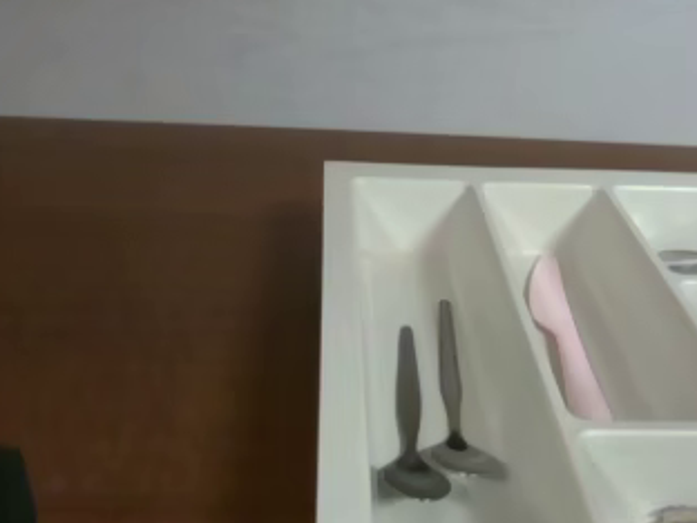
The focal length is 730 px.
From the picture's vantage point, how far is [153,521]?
288 millimetres

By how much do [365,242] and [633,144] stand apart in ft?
1.016

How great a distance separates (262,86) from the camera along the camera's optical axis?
594mm

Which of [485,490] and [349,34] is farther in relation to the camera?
[349,34]

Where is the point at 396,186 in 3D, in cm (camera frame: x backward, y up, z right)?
(-43.5, 4.5, 2.9)

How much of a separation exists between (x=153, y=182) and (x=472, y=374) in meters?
0.278

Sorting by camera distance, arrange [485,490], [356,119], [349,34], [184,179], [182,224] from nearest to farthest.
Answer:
1. [485,490]
2. [182,224]
3. [184,179]
4. [349,34]
5. [356,119]

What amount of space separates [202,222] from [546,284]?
0.726ft

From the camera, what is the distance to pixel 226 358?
0.367 metres

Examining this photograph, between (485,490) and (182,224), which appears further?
(182,224)

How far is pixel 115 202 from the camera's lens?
1.612 ft

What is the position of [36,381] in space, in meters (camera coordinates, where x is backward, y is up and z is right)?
(-0.349, -0.056, -0.146)

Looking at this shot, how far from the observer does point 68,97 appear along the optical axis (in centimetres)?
59.9

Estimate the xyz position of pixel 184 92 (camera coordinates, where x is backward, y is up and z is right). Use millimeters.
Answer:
(-597, 139, -135)

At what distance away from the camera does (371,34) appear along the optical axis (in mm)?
571

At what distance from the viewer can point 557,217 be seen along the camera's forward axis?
44.5 centimetres

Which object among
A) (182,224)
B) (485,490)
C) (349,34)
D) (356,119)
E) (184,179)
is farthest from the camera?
(356,119)

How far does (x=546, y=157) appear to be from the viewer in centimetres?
58.8

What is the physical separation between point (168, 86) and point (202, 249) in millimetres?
208

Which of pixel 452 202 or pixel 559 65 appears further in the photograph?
pixel 559 65

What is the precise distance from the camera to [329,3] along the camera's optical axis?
1.833 feet

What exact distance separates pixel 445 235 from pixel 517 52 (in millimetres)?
222

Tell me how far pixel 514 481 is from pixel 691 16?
444 millimetres
